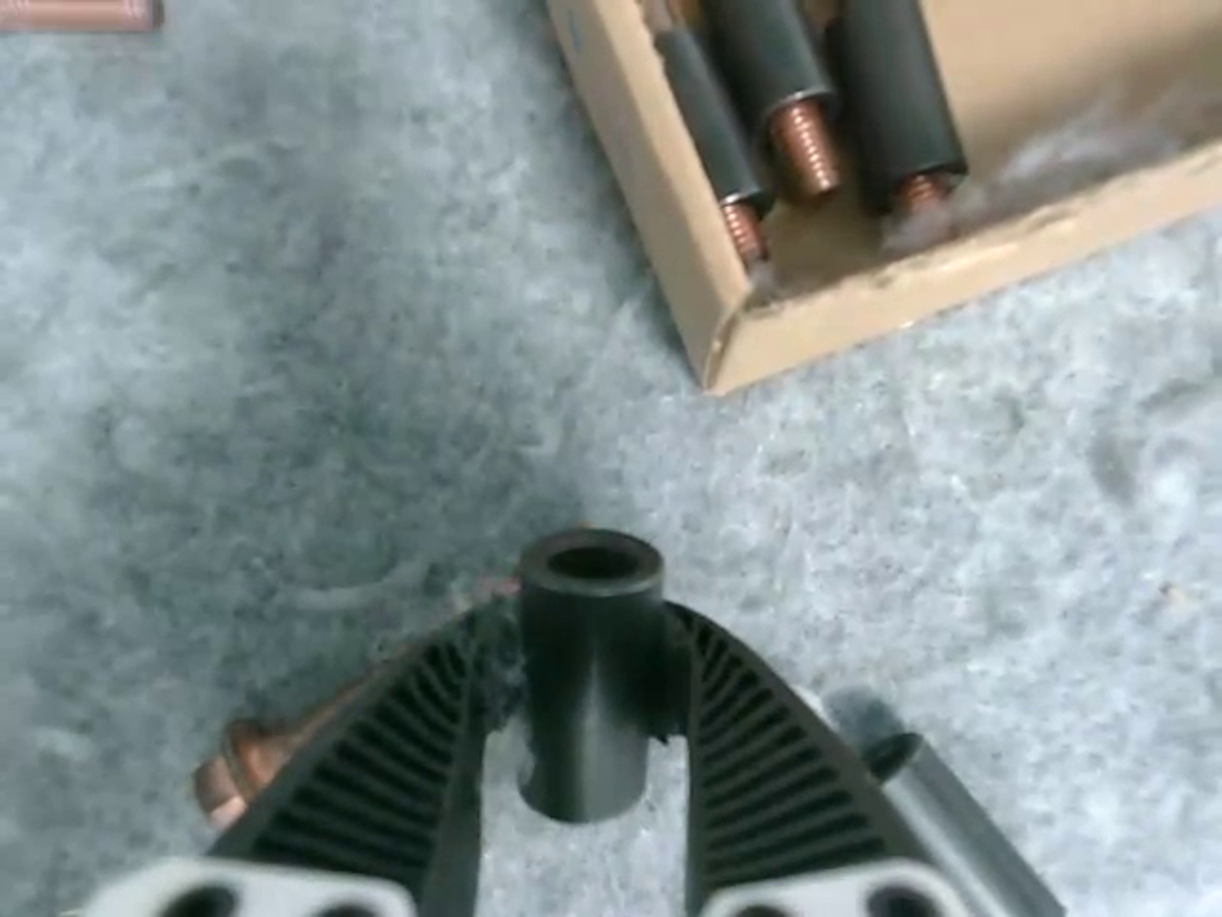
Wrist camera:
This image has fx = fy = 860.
For the black sleeve, the width is 2.1 cm.
The length of the black sleeve is about 3.9 cm.
Of the grey cylinder and the black sleeve, the camera is farther from the grey cylinder.
